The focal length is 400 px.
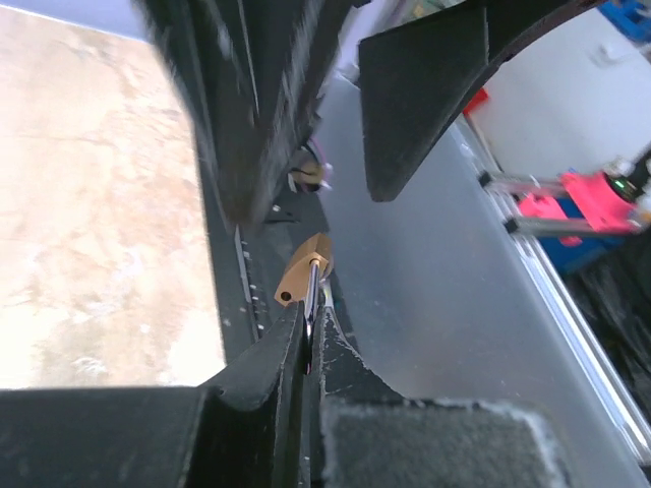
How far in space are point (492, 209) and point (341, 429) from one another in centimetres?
79.5

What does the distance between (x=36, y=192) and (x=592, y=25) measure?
93.46 inches

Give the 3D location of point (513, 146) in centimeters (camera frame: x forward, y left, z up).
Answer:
(225.3, -103.6, 57.4)

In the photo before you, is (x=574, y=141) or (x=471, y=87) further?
(x=574, y=141)

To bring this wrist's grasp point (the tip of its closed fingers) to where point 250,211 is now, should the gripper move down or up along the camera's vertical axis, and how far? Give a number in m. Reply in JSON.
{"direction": "up", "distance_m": 0.035}

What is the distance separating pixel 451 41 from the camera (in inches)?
6.30

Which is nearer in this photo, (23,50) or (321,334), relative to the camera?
(321,334)

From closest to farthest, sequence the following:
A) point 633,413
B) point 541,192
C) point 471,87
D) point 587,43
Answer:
point 471,87 → point 633,413 → point 541,192 → point 587,43

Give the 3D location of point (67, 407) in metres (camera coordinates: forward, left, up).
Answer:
(0.033, 0.022, -0.014)

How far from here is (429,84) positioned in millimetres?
168

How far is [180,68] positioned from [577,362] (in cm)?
70.6

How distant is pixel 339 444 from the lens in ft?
0.103

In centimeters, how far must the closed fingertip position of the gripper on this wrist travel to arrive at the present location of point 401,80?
10.9

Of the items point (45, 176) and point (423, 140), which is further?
point (45, 176)

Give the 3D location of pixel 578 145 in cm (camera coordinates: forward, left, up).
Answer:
(195.4, -122.6, 50.5)

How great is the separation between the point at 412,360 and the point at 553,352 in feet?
0.914

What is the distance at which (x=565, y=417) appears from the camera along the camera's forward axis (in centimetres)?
54.3

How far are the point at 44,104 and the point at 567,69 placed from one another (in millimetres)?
2281

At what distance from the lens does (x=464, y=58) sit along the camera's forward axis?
15.8cm

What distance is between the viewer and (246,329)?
0.417 meters

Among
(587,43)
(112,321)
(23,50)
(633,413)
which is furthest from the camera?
(587,43)

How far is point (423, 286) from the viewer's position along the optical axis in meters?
0.559

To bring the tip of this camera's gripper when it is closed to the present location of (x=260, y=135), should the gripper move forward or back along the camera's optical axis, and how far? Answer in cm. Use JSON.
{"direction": "back", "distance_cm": 4.5}

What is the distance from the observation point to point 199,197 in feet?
1.584

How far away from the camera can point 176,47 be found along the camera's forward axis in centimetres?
10.9

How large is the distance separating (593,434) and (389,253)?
15.05 inches

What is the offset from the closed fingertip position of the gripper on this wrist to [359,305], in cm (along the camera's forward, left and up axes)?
(34.2, -4.2, -4.8)
